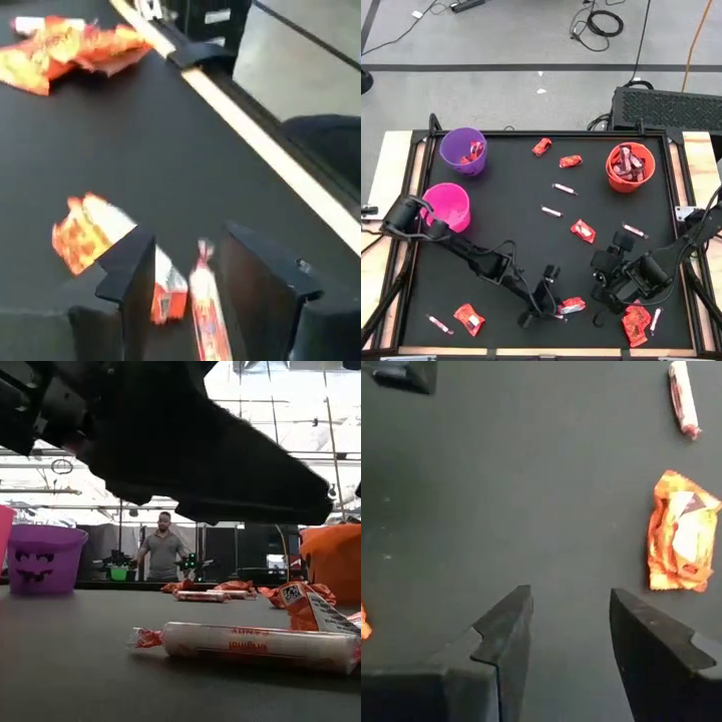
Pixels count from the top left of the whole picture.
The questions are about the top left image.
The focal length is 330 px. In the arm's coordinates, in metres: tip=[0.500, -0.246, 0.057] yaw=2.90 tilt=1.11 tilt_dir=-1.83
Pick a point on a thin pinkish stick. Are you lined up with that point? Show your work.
Thin pinkish stick: pixel (208, 300)
Going straight down, the gripper lands at: (180, 292)
Offset right in the image ≈ 0.012 m
Offset up in the image ≈ -0.001 m
Image right, in the arm's axes = (cos(yaw), sin(yaw)) = (cos(2.90), sin(2.90)) = (-0.971, 0.239)
Image up, in the arm's axes = (-sin(yaw), cos(yaw)) = (-0.239, -0.971)
Move = offset right * image right + offset up * image up = 0.012 * (-0.971, 0.239) + (-0.001) * (-0.239, -0.971) = (-0.011, 0.004) m
New position = tip + move = (0.500, -0.246) + (-0.011, 0.004) = (0.489, -0.242) m
Distance to move = sqrt((-0.011)^2 + 0.004^2) = 0.012 m
Lined up (within 0.02 m)? 0.012 < 0.02, so yes
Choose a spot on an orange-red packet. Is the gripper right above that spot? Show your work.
Orange-red packet: pixel (85, 233)
Going straight down, the gripper lands at: (180, 292)
Offset right in the image ≈ -0.044 m
Offset up in the image ≈ 0.028 m
Image right, in the arm's axes = (cos(yaw), sin(yaw)) = (cos(2.90), sin(2.90)) = (-0.971, 0.239)
Image up, in the arm's axes = (-sin(yaw), cos(yaw)) = (-0.239, -0.971)
Move = offset right * image right + offset up * image up = -0.044 * (-0.971, 0.239) + 0.028 * (-0.239, -0.971) = (0.036, -0.038) m
New position = tip + move = (0.500, -0.246) + (0.036, -0.038) = (0.536, -0.284) m
Distance to move = sqrt(0.036^2 + (-0.038)^2) = 0.052 m
Lined up (within 0.02 m)? 0.052 >= 0.02, so no
